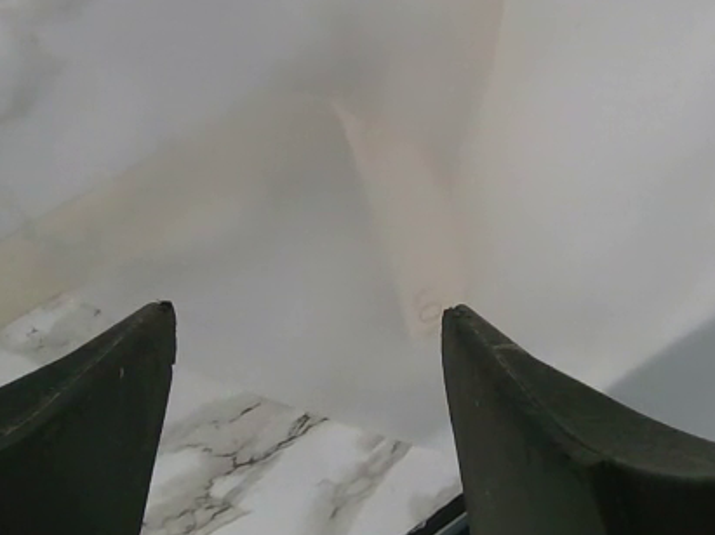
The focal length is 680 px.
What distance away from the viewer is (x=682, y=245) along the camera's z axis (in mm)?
302

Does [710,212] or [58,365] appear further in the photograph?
[710,212]

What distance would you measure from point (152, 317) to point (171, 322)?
0.017m

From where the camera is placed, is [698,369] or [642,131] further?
[698,369]

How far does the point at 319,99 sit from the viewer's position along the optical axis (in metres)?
0.222

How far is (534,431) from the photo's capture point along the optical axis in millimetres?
84

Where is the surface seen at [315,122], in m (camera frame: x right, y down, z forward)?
(-0.014, -0.049, 0.225)

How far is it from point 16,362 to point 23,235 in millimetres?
47

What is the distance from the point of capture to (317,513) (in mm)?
305

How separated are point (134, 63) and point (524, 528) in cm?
17.0

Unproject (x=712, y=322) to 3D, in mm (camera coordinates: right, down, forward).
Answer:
(168, 26, 329)

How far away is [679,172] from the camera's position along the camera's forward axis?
0.284 meters

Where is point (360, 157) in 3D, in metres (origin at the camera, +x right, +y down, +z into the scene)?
(0.001, -0.039, 0.236)

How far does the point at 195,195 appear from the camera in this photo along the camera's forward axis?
0.223 metres

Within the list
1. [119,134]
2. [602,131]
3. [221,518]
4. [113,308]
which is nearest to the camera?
[119,134]

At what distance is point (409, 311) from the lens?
27.1 centimetres

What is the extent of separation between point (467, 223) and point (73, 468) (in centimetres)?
19.2

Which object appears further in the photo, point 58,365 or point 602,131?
point 602,131

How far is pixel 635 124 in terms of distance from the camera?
26.7 centimetres

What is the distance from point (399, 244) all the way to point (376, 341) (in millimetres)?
42

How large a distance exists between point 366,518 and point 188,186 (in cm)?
18.0

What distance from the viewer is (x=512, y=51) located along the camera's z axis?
0.237 m

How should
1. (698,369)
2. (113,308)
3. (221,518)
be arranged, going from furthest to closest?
(698,369) → (221,518) → (113,308)
